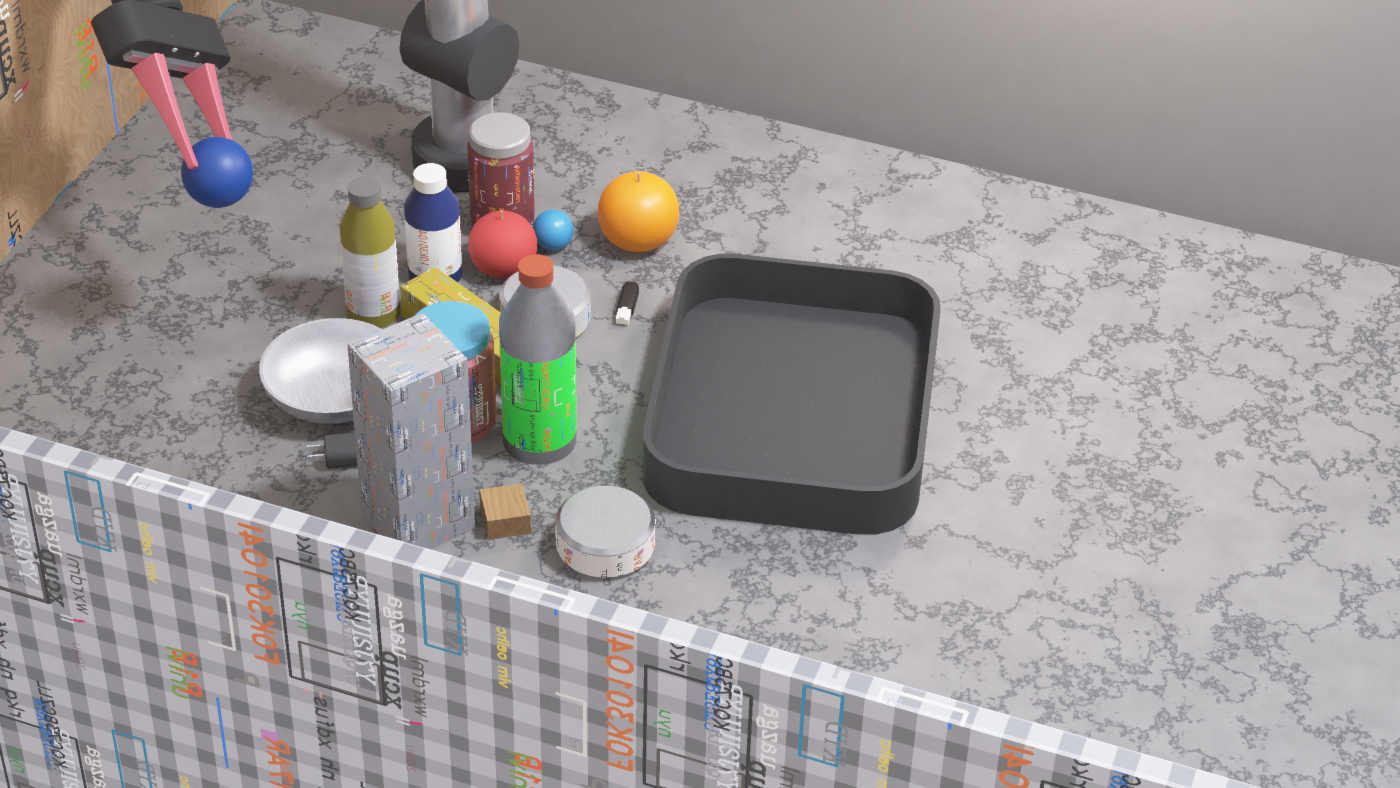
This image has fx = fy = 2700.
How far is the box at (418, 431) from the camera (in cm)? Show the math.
Physical size ≈ 10.0 cm
Edge pixels: (355, 436), (470, 427)
Size in the image = √((470 - 355)² + (436 - 427)²) = 115 px
Distance from the camera = focal length × physical size / size in the image = 2700 × 10.0 / 115 = 234.8 cm
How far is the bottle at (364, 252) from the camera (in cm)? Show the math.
Physical size ≈ 4.8 cm
Edge pixels: (342, 254), (395, 250)
Size in the image = √((395 - 342)² + (254 - 250)²) = 53 px
Distance from the camera = focal length × physical size / size in the image = 2700 × 4.8 / 53 = 244.5 cm
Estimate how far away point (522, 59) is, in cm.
293.6
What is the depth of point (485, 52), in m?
2.590
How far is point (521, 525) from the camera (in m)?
2.319
